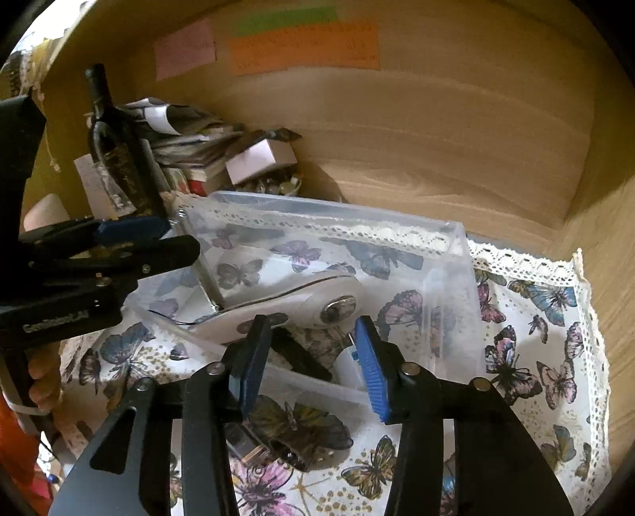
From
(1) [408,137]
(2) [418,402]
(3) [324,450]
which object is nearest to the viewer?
(2) [418,402]

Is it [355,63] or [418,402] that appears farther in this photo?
[355,63]

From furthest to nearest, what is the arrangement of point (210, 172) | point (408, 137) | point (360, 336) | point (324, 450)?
point (210, 172)
point (408, 137)
point (324, 450)
point (360, 336)

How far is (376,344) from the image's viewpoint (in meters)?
0.097

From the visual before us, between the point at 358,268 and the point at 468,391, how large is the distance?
19.6 centimetres

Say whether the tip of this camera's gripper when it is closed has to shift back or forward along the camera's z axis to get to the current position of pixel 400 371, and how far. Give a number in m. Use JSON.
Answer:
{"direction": "back", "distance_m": 0.050}

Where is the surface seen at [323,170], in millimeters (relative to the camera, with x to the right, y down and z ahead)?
(18, -136, 340)

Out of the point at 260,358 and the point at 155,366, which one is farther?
the point at 155,366

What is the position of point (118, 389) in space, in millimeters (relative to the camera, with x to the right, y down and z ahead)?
(-183, 119, 155)

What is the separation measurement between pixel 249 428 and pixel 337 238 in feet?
0.723

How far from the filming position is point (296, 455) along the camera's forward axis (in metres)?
0.130

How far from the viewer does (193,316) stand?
21.9 centimetres

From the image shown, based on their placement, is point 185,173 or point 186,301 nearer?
point 186,301

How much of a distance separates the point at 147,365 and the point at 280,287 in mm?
157

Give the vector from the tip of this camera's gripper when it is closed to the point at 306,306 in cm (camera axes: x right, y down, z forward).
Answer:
(-0.5, -0.4, 5.5)

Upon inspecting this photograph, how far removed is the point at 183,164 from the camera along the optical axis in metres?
0.270

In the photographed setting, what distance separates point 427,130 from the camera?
24.9cm

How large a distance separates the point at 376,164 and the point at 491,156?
0.161 meters

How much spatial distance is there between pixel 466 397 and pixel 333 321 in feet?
0.447

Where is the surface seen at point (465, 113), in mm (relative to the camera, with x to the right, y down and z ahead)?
(186, -181, 212)

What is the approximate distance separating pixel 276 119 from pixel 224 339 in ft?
0.971

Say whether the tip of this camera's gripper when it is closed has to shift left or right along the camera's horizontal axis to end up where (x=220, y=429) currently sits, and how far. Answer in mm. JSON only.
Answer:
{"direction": "left", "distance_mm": 25}

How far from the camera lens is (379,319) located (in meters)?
0.209

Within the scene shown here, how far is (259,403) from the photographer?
159 millimetres

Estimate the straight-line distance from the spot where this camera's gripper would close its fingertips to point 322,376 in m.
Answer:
0.065

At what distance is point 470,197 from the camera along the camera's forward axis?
28.0cm

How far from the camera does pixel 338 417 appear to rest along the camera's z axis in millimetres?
150
